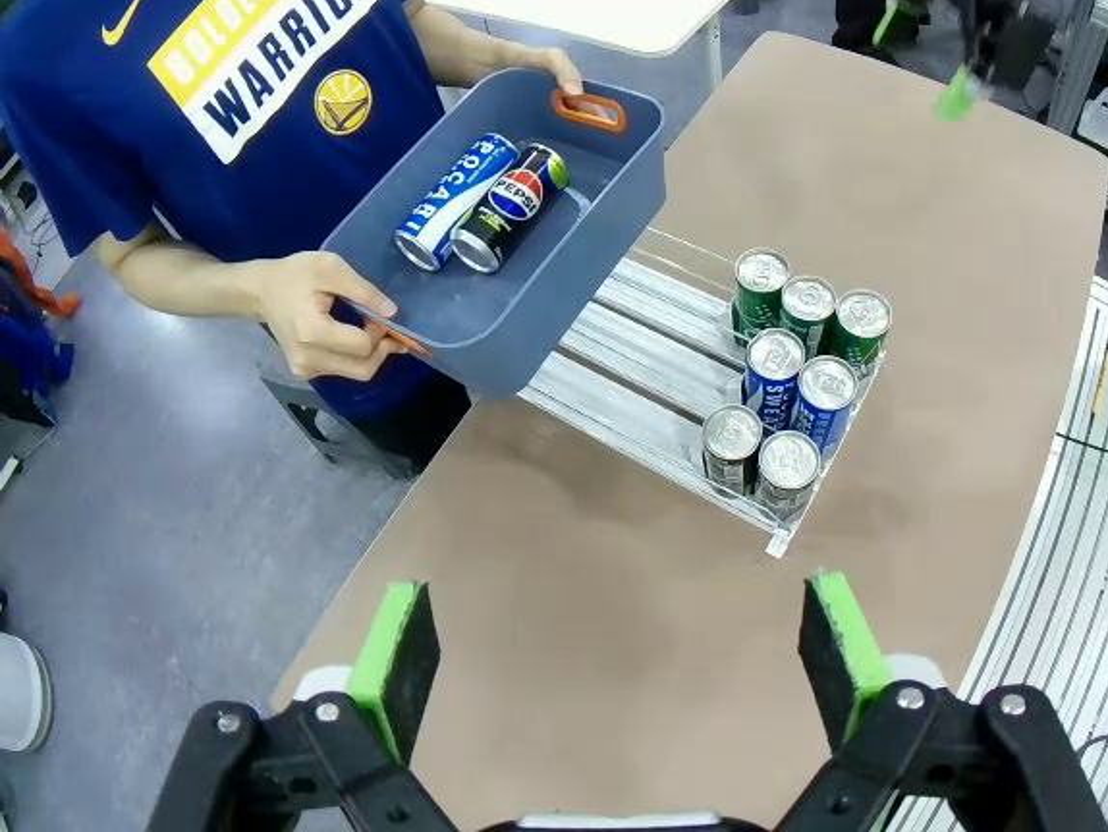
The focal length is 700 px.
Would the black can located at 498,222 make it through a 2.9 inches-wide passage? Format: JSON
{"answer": true}
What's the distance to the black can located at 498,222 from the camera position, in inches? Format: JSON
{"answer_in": 21.9}
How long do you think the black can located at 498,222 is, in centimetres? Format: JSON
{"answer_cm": 12.3}
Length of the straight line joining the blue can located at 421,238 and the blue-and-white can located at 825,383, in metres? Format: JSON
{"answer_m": 0.362}
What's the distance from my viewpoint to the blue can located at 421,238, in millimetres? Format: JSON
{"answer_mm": 560}
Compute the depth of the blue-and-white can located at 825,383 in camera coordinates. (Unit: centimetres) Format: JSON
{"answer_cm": 57.6}
